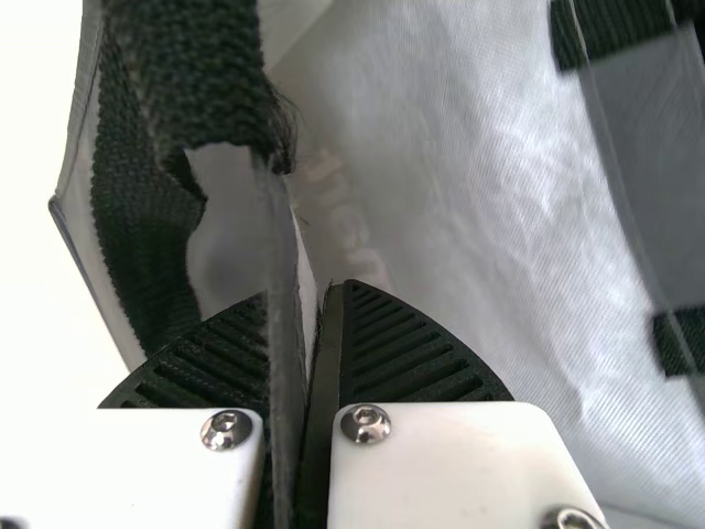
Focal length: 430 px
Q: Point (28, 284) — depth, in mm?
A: 354mm
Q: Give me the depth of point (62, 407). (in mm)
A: 350mm
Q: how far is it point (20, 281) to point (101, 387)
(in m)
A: 0.109m
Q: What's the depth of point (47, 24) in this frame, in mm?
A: 402mm
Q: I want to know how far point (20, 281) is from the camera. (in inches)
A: 13.8in
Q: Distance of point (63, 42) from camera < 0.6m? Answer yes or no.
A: yes
